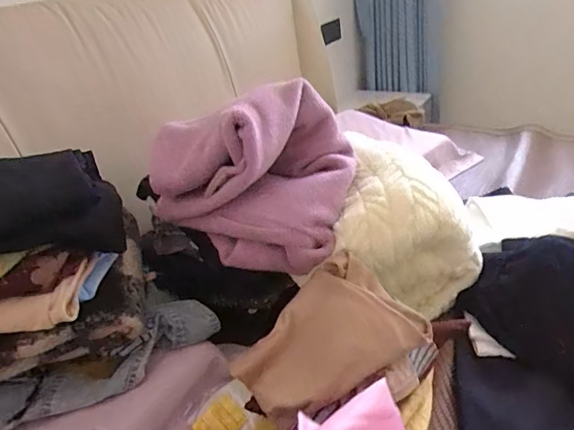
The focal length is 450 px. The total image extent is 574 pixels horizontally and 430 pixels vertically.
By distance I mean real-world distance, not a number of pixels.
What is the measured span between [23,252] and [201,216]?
0.722ft

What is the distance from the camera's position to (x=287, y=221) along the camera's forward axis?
1.957 ft

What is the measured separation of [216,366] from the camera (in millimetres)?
664

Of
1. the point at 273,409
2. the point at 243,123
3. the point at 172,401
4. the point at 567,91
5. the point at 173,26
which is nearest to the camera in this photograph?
the point at 273,409

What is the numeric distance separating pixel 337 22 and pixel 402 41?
339 millimetres

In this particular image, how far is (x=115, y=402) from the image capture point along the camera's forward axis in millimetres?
613

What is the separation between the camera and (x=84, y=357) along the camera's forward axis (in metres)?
0.612

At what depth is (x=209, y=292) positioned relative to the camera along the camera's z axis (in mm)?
754

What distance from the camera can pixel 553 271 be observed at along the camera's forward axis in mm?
680

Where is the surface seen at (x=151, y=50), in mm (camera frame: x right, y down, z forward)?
(-289, -350, 960)

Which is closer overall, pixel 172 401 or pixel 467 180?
pixel 172 401

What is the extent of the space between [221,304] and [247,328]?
2.37 inches

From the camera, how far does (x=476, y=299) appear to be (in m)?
0.732

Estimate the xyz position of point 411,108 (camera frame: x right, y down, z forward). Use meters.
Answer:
(0.397, -0.339, 1.415)

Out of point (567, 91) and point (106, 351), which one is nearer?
point (106, 351)

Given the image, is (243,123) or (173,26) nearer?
(243,123)

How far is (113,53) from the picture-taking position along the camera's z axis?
94.4cm

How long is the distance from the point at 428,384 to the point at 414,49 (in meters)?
1.833

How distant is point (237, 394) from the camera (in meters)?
0.679

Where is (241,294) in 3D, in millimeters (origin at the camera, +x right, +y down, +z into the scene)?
(-76, 134, 754)

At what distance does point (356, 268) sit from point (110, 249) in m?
0.311

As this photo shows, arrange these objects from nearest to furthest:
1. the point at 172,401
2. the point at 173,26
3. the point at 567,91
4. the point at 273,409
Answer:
the point at 273,409 → the point at 172,401 → the point at 173,26 → the point at 567,91

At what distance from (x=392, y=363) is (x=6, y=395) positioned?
0.488 metres
